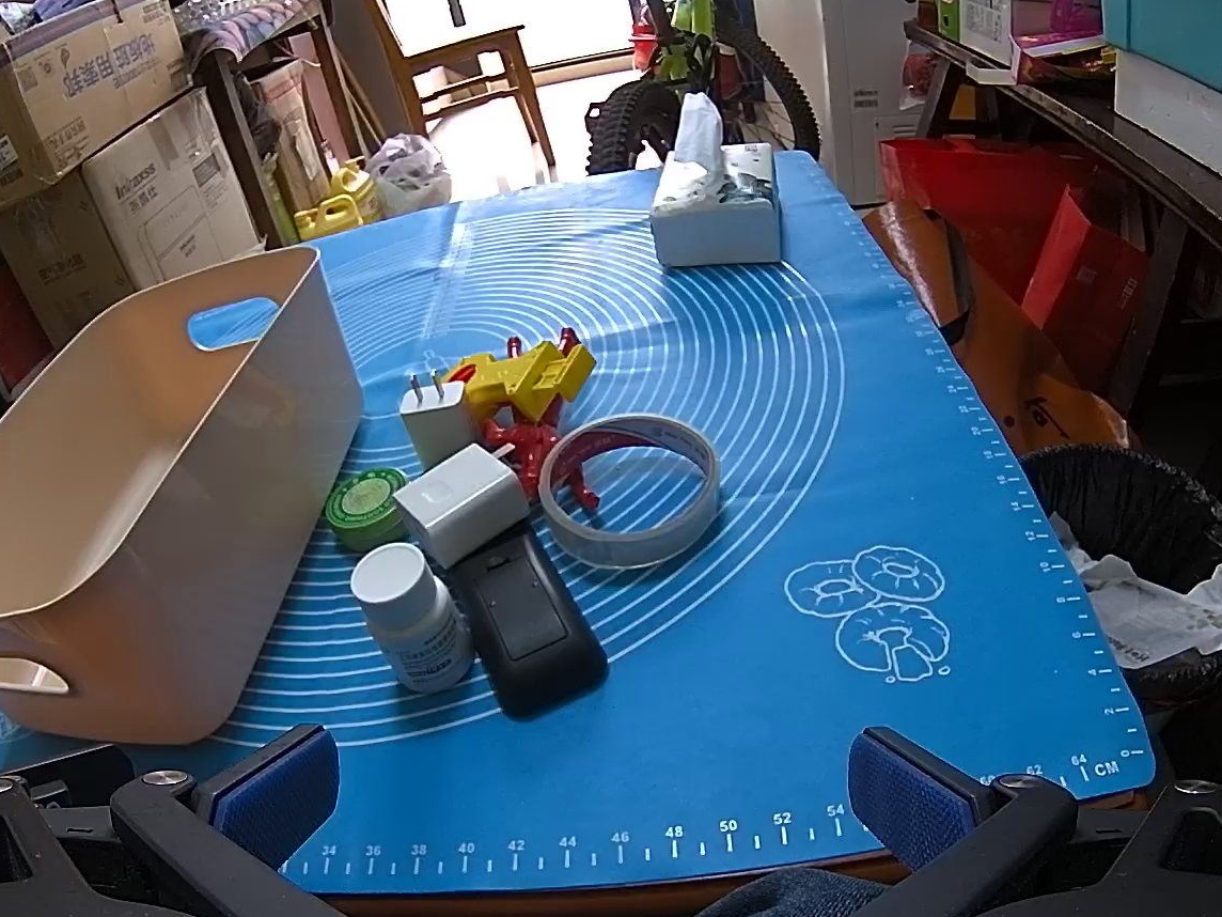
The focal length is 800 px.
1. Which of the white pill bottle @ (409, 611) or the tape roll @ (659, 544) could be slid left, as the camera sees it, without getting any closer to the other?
The white pill bottle.
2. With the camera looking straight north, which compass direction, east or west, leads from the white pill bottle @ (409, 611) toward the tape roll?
East.
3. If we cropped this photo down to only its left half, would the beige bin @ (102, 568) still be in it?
Yes.
